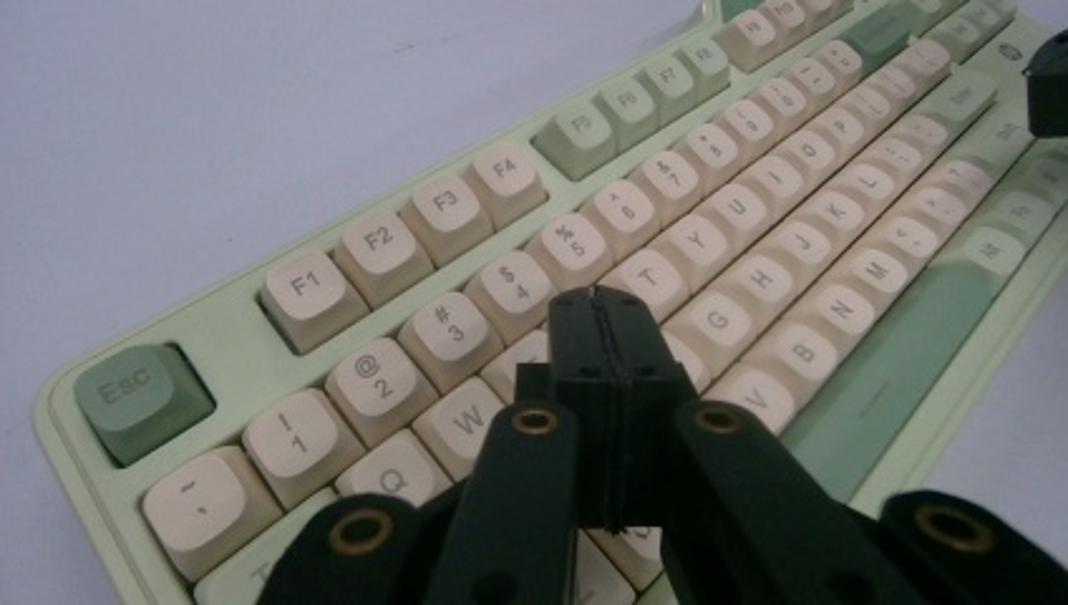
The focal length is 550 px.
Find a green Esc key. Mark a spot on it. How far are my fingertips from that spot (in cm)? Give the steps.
Where the fingertips would meet: at (581, 339), depth ≈ 11.4 cm
Green Esc key: at (142, 397), depth ≈ 10.4 cm
Forward = object depth − fingertip depth = 10.4 − 11.4 = -1.0 cm
Right of the fingertips ≈ -8.5 cm
Down from the fingertips ≈ 1.0 cm
Straight-line distance = √(forward² + right² + down²) = √((-1.0)² + (-8.5)² + 1.0²) = 8.6 cm
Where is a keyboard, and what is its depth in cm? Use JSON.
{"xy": [794, 180], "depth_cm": 16.1}
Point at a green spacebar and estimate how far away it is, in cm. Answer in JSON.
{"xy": [840, 434], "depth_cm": 12.2}
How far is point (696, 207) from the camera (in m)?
0.154
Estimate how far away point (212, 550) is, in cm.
9.6
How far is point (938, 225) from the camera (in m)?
0.159
